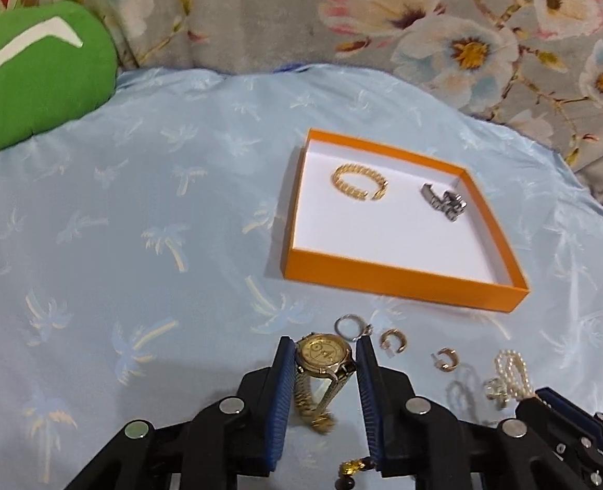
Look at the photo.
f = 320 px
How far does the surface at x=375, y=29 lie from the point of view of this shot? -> about 41.6 cm
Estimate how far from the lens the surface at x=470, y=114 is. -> about 51.2 cm
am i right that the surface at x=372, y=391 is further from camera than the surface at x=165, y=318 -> no
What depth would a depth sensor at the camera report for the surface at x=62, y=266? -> about 19.7 cm
